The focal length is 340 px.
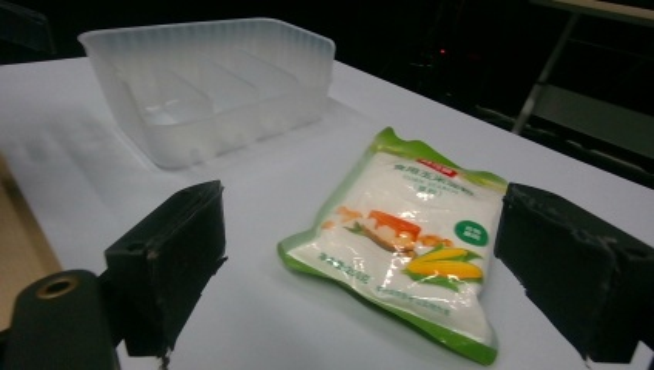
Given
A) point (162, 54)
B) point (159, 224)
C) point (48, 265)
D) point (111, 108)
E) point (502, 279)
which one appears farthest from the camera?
point (162, 54)

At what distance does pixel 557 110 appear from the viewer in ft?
4.93

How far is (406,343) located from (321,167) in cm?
19.2

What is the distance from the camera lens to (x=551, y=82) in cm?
152.0

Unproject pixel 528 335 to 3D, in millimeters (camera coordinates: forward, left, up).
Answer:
(222, -135, -101)

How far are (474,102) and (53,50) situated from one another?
187.1 cm

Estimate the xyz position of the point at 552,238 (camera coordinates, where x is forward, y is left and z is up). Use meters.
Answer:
(0.074, -0.050, -0.012)

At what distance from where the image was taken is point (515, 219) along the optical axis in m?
0.08

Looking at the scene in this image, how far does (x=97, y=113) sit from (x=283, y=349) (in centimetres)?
35.4

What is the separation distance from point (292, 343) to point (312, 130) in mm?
265

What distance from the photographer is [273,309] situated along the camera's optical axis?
217 millimetres

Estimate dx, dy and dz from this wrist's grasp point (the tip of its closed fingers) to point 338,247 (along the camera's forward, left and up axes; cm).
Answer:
(12.5, 0.0, -3.8)

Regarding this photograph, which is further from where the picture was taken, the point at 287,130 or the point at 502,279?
the point at 287,130

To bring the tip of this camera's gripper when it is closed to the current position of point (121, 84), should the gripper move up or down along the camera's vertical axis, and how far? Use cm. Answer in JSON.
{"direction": "up", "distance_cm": 8.9}

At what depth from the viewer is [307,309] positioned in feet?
0.72

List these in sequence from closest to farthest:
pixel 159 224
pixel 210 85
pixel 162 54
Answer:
pixel 159 224 → pixel 162 54 → pixel 210 85

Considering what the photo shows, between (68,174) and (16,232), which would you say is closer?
(16,232)

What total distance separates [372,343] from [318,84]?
1.037 ft

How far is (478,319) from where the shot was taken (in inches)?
7.95

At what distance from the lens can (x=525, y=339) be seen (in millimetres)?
219

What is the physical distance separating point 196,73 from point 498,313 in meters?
0.41

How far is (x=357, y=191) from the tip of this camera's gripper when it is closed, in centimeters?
17.4

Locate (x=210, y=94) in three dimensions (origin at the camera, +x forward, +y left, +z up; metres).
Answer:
(0.427, 0.148, 0.115)

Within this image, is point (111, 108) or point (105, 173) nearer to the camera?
point (105, 173)

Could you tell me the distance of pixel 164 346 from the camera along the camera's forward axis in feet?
0.22

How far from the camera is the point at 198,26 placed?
15.71 inches

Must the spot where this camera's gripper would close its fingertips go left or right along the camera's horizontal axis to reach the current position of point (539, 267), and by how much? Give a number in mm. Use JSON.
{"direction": "right", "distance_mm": 41}
